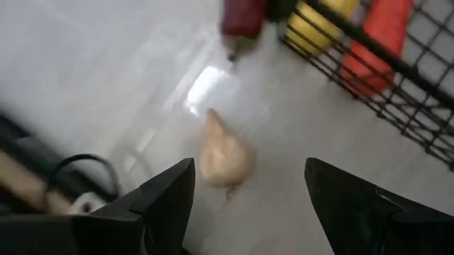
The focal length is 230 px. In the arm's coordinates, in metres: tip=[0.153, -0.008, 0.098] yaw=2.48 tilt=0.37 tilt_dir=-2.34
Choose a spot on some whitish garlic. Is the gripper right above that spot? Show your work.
Whitish garlic: pixel (225, 157)
Where the gripper would land: (238, 154)
Error right in the picture ≈ -0.010 m
Error up in the picture ≈ -0.003 m
Picture right, in the arm's axes = (cos(yaw), sin(yaw)) = (cos(2.48), sin(2.48)) = (-0.789, 0.614)
Picture up, in the arm's axes = (-sin(yaw), cos(yaw)) = (-0.614, -0.789)
Move = error right × picture right + error up × picture up = -0.010 × (-0.789, 0.614) + (-0.003) × (-0.614, -0.789) = (0.010, -0.004) m
Goal = tip + move = (0.153, -0.008) + (0.010, -0.004) = (0.163, -0.012) m
Distance to move = √(0.010² + (-0.004)²) = 0.011 m
Lined up (within 0.02 m)? 0.011 < 0.02, so yes
